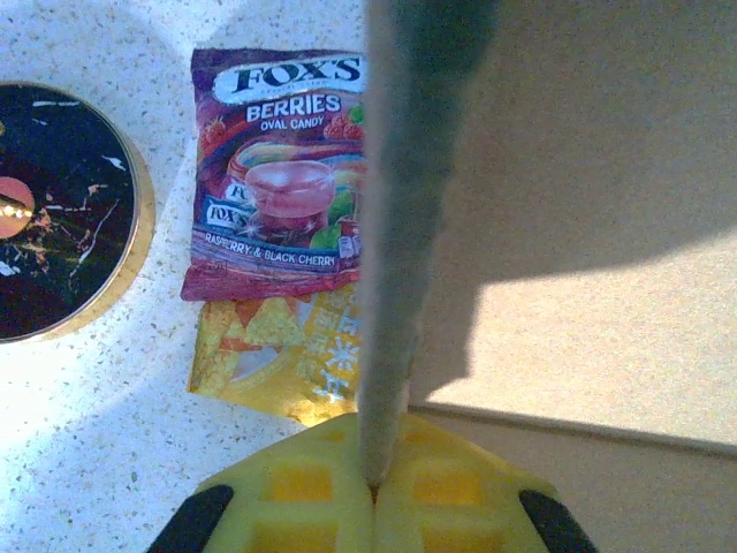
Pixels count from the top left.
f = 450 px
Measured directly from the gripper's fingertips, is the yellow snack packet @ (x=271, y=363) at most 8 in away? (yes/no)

Yes

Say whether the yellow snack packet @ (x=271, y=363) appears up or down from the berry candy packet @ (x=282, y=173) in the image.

Down

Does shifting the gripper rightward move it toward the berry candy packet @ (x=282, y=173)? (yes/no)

No

